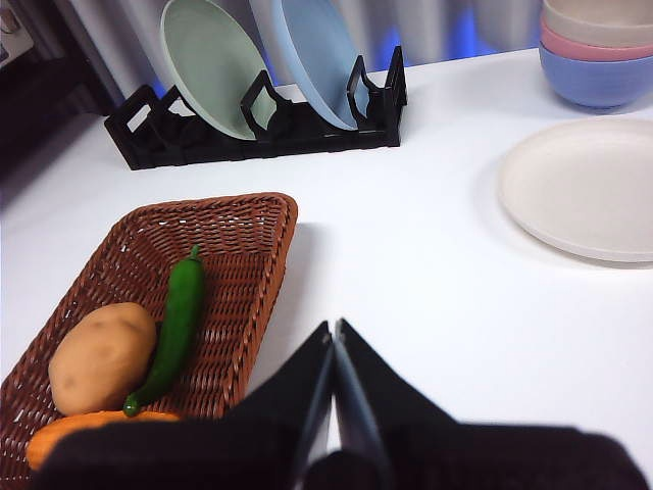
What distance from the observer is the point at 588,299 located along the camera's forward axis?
1.186 feet

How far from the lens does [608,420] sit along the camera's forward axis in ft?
0.97

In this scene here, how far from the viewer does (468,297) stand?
15.29 inches

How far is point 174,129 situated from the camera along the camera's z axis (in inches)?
27.31

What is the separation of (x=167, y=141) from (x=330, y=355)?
62.7 cm

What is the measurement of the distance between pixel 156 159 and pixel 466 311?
1.650 ft

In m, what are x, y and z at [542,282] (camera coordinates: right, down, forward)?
(0.172, 0.032, 0.383)

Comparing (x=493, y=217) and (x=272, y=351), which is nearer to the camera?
(x=272, y=351)

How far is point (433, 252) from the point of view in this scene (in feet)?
1.43

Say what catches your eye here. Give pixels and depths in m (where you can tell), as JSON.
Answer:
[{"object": "green cucumber", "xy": [177, 328], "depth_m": 0.379}, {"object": "basket", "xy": [245, 230], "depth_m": 0.462}, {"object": "tan potato", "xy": [102, 355], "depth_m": 0.338}, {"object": "white plate", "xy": [586, 189], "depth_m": 0.442}, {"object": "black dish rack", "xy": [255, 128], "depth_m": 0.611}, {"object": "orange corn", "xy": [49, 439]}]

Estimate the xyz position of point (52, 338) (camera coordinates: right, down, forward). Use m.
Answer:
(-0.230, 0.077, 0.376)

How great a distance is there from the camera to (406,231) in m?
0.47

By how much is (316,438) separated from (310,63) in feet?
1.76

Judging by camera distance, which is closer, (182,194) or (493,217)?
(493,217)

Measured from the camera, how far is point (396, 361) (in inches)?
14.16

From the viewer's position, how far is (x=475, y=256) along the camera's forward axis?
0.42m

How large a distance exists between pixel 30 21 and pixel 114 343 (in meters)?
0.71

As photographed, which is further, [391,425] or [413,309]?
[413,309]
